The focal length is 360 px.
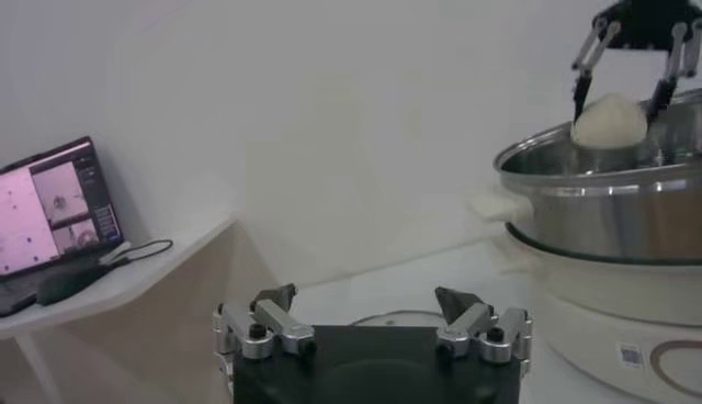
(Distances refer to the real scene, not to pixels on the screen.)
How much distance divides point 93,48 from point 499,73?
811 mm

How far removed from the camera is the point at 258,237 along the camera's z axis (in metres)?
0.80

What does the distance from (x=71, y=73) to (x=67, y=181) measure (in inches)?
9.04

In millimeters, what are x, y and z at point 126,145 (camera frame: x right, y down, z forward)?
(-491, -126, 778)

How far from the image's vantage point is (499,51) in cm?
64.9

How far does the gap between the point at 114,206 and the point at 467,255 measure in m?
0.74

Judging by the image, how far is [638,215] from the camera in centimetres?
26.0

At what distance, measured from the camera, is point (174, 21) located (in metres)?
0.70

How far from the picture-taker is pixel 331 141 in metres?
0.73

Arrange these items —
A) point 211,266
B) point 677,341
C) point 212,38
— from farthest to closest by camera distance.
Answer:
point 211,266 → point 212,38 → point 677,341

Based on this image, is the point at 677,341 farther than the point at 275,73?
No

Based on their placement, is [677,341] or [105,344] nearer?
[677,341]

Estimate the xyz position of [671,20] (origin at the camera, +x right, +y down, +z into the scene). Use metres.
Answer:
(0.290, -0.166, 0.326)

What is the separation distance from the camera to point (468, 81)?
0.67 m

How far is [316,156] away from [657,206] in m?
0.58

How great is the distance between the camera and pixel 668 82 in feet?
1.15

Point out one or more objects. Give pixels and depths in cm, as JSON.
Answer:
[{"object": "laptop", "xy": [55, 210], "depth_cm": 78.5}]

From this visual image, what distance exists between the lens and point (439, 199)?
731 mm
